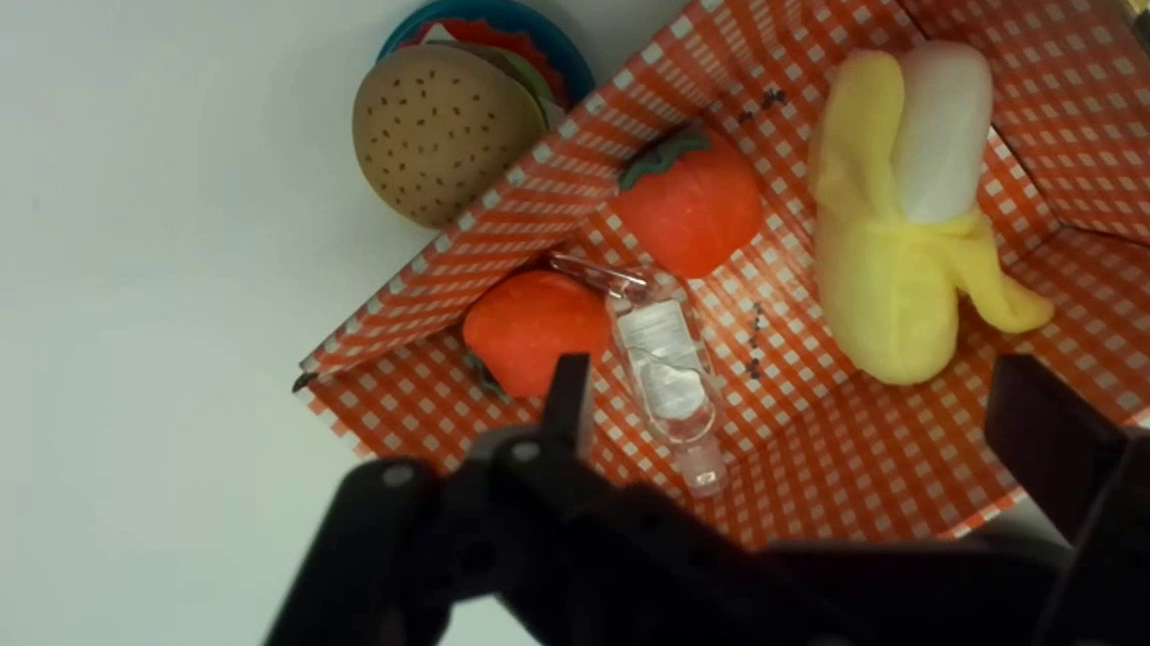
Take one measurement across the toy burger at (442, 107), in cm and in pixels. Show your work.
True size ≈ 9.2 cm
Edges: (367, 179), (541, 15)
Apparent size = √((541 − 367)² + (179 − 15)²) = 239 px
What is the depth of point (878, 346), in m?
0.262
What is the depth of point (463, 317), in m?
0.306
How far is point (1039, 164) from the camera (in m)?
0.271
